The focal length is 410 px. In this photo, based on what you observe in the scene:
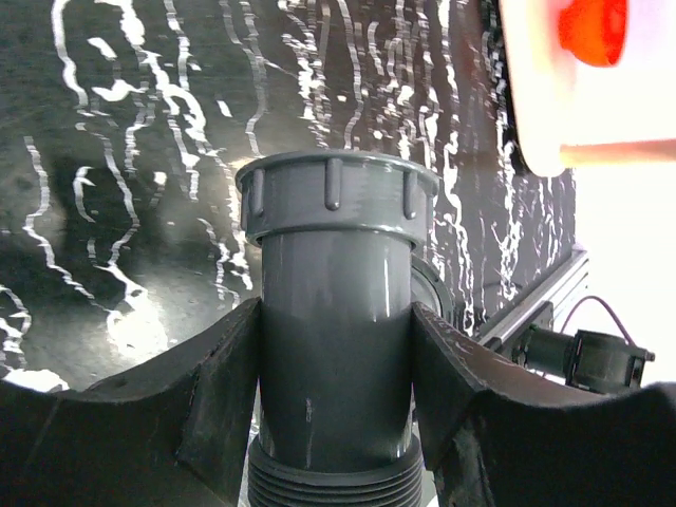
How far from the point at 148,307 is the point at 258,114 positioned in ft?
0.46

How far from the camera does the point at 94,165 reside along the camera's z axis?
207 mm

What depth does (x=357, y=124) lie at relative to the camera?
0.33 metres

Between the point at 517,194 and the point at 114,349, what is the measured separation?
0.51 metres

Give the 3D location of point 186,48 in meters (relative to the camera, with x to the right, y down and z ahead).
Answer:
(-0.087, -0.119, 0.232)

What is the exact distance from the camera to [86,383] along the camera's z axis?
21.5 cm

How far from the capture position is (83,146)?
0.666ft

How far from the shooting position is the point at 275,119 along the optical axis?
0.28m

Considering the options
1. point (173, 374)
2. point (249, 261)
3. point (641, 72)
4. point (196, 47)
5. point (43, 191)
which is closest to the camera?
point (173, 374)

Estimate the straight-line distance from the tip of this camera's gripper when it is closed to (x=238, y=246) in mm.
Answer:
139

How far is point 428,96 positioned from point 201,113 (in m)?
0.23

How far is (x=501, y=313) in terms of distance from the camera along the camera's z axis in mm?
563

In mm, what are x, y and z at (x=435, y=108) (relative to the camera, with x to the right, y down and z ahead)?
(94, -146, 402)

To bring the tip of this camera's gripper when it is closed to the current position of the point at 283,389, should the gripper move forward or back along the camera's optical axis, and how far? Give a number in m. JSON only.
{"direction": "back", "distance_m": 0.035}

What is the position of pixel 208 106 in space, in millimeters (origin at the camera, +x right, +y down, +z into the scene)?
(-78, -90, 245)

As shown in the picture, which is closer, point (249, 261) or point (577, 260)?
point (249, 261)

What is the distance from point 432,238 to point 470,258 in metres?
0.09

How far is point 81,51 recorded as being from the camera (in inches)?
7.78

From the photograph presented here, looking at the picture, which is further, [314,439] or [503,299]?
[503,299]

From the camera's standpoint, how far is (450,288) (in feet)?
1.51

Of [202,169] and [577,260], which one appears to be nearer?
[202,169]

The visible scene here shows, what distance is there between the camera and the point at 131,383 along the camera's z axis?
74 millimetres

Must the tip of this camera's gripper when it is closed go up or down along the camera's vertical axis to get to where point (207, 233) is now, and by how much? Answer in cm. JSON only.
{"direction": "up", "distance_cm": 3.4}

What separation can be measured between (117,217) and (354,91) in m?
0.20

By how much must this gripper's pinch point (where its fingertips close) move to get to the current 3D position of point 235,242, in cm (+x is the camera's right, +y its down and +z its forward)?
(-6.6, -2.9, 11.8)

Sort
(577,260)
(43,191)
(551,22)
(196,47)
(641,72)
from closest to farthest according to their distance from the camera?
(43,191), (196,47), (551,22), (641,72), (577,260)

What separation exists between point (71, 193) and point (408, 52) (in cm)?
29.6
